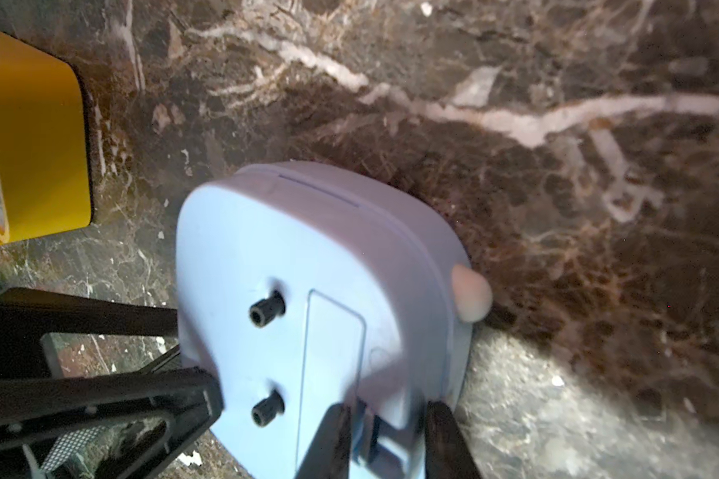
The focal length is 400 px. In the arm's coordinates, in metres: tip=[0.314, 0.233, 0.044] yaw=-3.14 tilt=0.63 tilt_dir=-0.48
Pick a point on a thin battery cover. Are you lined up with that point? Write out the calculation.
Thin battery cover: pixel (333, 350)
Going straight down, the gripper lands at: (386, 420)
Offset right in the picture ~ -0.013 m
Offset up in the picture ~ 0.015 m
Picture right, in the arm's axes = (cos(yaw), sin(yaw)) = (cos(-3.14), sin(-3.14)) = (-1.000, -0.002)
Picture up, in the arm's axes = (-sin(yaw), cos(yaw)) = (0.002, -1.000)
Move = offset right * picture right + offset up * picture up = -0.013 * (-1.000, -0.002) + 0.015 * (0.002, -1.000) = (0.013, -0.015) m
Target = tip + move = (0.314, 0.233) + (0.013, -0.015) = (0.327, 0.218) m
Distance to move = sqrt(0.013**2 + (-0.015)**2) = 0.01985 m
Lined up (within 0.02 m)? 0.01985 < 0.02, so yes
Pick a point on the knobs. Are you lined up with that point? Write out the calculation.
Knobs: pixel (266, 308)
Going straight down, the gripper lands at: (386, 420)
Offset right in the picture ~ -0.029 m
Offset up in the picture ~ 0.023 m
Picture right, in the arm's axes = (cos(yaw), sin(yaw)) = (cos(-3.14), sin(-3.14)) = (-1.000, -0.002)
Picture up, in the arm's axes = (-sin(yaw), cos(yaw)) = (0.002, -1.000)
Move = offset right * picture right + offset up * picture up = -0.029 * (-1.000, -0.002) + 0.023 * (0.002, -1.000) = (0.029, -0.023) m
Target = tip + move = (0.314, 0.233) + (0.029, -0.023) = (0.343, 0.210) m
Distance to move = sqrt(0.029**2 + (-0.023)**2) = 0.037 m
Lined up (within 0.02 m)? 0.037 >= 0.02, so no
